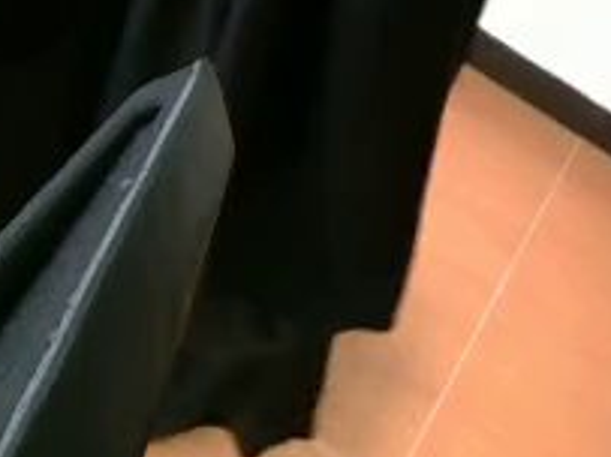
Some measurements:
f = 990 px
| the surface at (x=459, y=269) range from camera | 61.5 in |
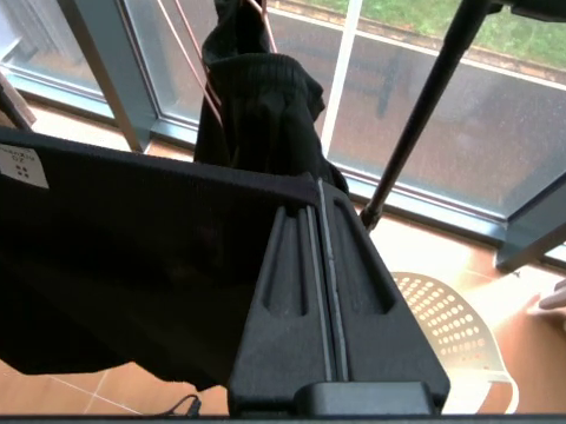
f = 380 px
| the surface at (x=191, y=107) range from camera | 57.8 in |
